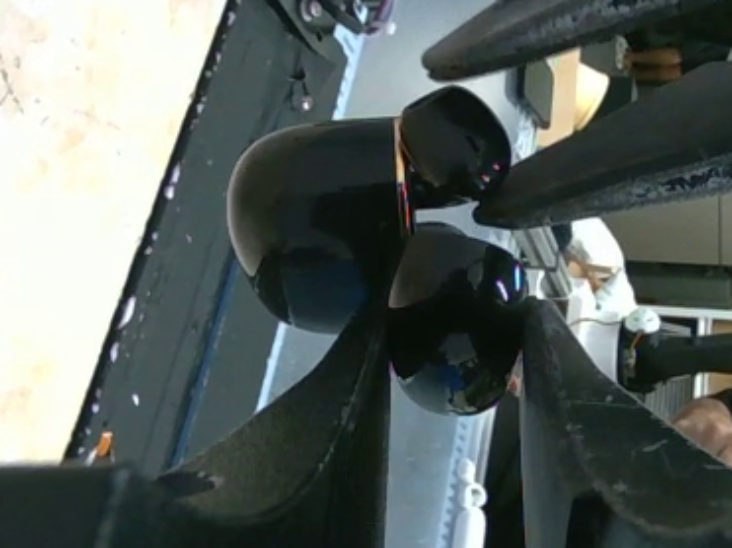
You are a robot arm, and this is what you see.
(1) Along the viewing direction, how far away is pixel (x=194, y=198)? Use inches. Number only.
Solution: 16.4
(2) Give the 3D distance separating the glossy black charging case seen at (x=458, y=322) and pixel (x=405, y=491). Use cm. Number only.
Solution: 58.4
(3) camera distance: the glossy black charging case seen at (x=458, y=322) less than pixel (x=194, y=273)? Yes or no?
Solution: yes
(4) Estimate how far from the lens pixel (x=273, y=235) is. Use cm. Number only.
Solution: 13.5
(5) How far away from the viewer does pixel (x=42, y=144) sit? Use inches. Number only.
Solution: 13.1
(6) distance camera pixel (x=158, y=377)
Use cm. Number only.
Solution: 40.4
